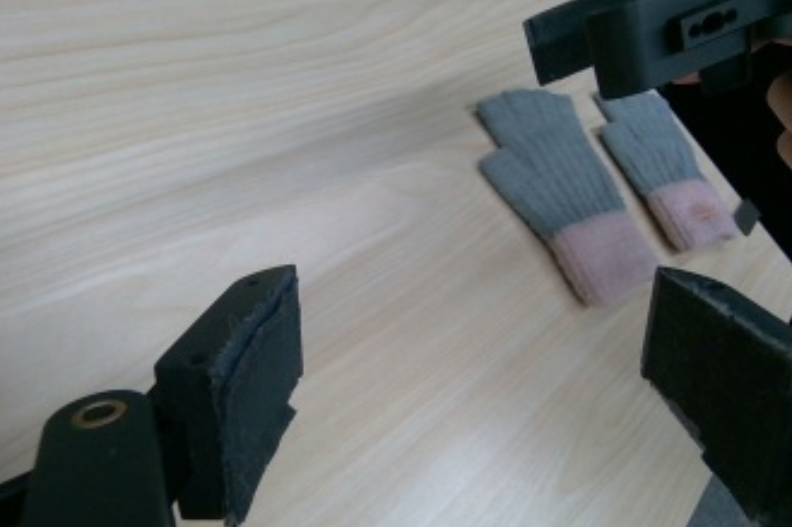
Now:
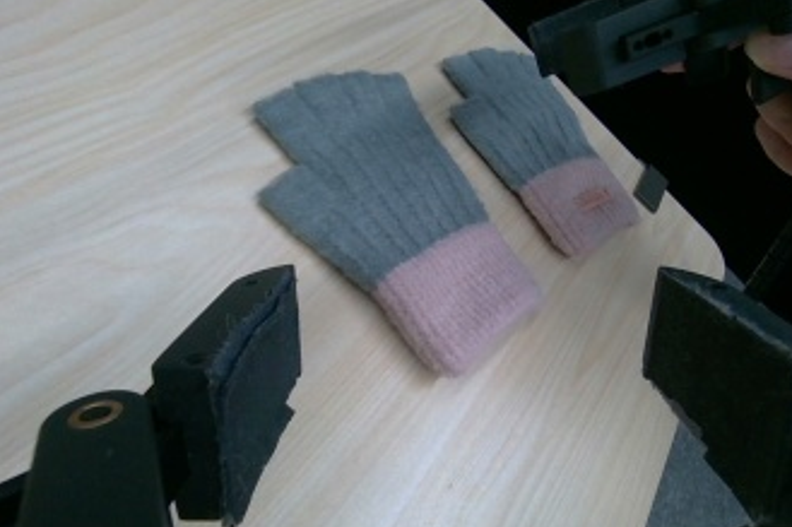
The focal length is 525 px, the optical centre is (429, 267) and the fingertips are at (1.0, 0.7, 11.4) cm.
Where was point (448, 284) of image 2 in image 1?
[600, 245]
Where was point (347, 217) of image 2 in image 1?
[535, 188]
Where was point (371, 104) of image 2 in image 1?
[550, 115]
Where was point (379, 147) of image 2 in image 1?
[555, 145]
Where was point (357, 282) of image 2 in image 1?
[539, 232]
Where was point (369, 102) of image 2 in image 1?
[549, 113]
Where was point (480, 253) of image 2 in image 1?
[621, 230]
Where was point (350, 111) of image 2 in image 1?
[536, 117]
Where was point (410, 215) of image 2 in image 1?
[575, 195]
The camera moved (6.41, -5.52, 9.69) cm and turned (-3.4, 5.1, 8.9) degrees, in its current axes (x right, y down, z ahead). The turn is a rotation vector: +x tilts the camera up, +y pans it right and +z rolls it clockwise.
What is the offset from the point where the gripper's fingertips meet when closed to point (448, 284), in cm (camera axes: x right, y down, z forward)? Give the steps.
Same point in image 1: (600, 245)
Lens distortion: small
Without the rotation = (600, 245) rotated by (3.4, -5.1, -8.9) degrees = (543, 193)
Disparity in x = 543 - 448 = 95 px
Pixels from centre = 543 - 429 = 114 px
Depth = (focal length × move right - pixels from centre × move ahead) / disparity = (525 × 6.41 - 114 × 9.69) / 95 = (3365.25 - 1104.66) / 95 = 2260.59 / 95 = 23.8 cm
Right of the camera = (x - centre x) × depth / focal length = (448 - 429) × 23.8 / 525 = 0.9 cm
Down from the camera = (y - centre y) × depth / focal length = (284 - 267) × 23.8 / 525 = 0.8 cm
From the fingertips = (right, down, depth) - fingertips = (0.9, 0.8, 23.8) - (1.0, 0.7, 11.4) = (-0.1, 0.1, 12.4) cm
If I closed now, would that point be between the fingertips? no
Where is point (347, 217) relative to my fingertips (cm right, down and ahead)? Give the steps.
Same point in image 1: (535, 188)
Lens distortion: small
Without the rotation = (535, 188) rotated by (3.4, -5.1, -8.9) degrees = (472, 145)
Disparity in x = 472 - 347 = 125 px
Pixels from centre = 472 - 429 = 43 px
Depth = (focal length × move right - pixels from centre × move ahead) / disparity = (525 × 6.41 - 43 × 9.69) / 125 = (3365.25 - 416.67) / 125 = 2948.58 / 125 = 23.6 cm
Right of the camera = (x - centre x) × depth / focal length = (347 - 429) × 23.6 / 525 = -3.7 cm
Down from the camera = (y - centre y) × depth / focal length = (217 - 267) × 23.6 / 525 = -2.2 cm
From the fingertips = (right, down, depth) - fingertips = (-3.7, -2.2, 23.6) - (1.0, 0.7, 11.4) = (-4.7, -2.9, 12.2) cm
If I closed now, would that point be between the fingertips? no
